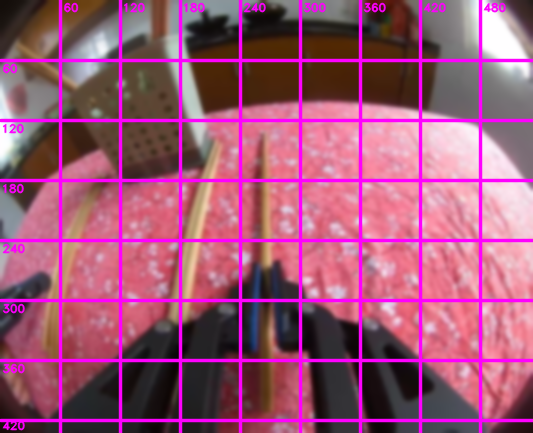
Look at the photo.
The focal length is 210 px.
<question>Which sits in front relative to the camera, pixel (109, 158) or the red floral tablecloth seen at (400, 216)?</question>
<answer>the red floral tablecloth seen at (400, 216)</answer>
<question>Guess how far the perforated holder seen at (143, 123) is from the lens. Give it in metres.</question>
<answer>approximately 0.163 meters</answer>
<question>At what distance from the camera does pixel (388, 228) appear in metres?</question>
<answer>approximately 0.138 meters</answer>
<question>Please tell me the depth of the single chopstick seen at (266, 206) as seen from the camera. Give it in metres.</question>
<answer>approximately 0.160 meters</answer>
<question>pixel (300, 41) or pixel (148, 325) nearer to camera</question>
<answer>pixel (148, 325)</answer>
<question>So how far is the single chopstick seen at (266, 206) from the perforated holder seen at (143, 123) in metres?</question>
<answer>approximately 0.148 meters</answer>
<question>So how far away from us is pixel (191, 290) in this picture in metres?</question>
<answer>approximately 0.125 meters</answer>
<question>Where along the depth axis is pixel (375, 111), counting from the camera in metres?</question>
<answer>approximately 0.276 meters</answer>
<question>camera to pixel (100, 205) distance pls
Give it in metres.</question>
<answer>approximately 0.199 meters</answer>
